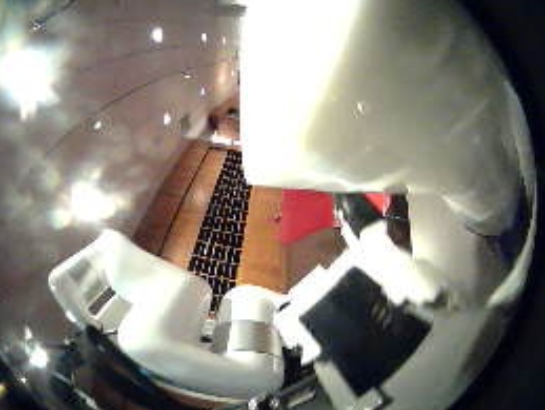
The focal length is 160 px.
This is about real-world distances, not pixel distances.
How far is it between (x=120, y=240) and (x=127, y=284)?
8.4 centimetres

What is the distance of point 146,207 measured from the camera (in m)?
2.985

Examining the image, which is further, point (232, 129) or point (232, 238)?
point (232, 129)

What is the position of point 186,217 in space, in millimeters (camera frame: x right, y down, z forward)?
(-1976, 311, 3358)

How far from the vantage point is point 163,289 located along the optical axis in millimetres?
159

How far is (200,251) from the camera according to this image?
3.209m

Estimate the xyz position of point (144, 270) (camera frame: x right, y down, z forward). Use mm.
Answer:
(-176, 96, 171)

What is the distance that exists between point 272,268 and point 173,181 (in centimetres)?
327.8

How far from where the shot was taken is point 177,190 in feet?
11.697

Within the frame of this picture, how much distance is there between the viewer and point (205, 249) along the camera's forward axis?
10.697ft

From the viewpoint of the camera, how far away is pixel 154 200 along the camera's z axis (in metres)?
3.229

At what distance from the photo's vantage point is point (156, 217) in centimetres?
303.3

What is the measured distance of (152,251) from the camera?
262.8cm

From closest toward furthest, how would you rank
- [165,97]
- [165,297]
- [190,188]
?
[165,297] → [165,97] → [190,188]

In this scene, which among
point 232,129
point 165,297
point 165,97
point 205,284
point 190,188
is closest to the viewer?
point 165,297

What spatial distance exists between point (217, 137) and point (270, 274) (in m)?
4.880

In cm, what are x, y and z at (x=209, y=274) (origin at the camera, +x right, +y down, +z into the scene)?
(-127.7, 147.7, 303.6)

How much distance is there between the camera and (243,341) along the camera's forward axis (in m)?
0.148

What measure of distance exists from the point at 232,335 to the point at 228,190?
14.046ft

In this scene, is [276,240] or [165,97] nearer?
[165,97]

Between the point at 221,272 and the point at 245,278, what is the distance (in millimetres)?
508

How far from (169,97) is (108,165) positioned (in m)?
1.921

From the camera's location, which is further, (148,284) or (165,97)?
(165,97)
